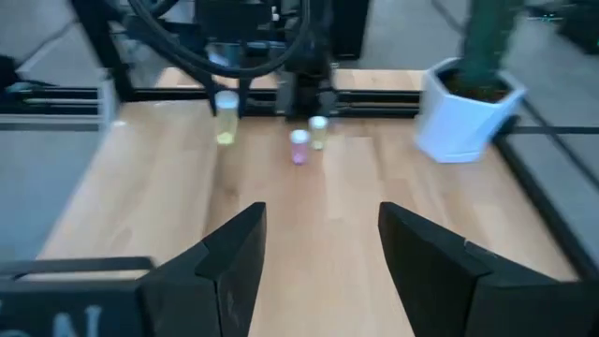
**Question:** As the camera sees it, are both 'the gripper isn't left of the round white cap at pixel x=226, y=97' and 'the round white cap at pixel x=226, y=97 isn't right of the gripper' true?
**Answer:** yes

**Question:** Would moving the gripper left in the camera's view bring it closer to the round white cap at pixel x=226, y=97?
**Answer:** yes

